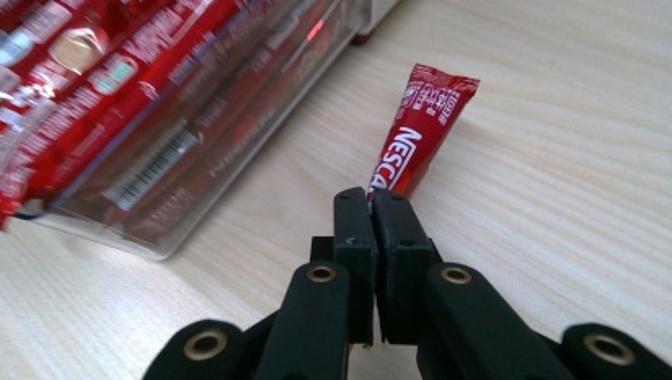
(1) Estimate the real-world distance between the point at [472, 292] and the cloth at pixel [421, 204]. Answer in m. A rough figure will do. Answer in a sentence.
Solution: The camera can't see the cloth from here.
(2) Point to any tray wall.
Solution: [191, 207]
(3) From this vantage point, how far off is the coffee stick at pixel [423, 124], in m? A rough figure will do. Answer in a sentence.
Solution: The distance between the lens and the coffee stick at pixel [423, 124] is 0.12 m.
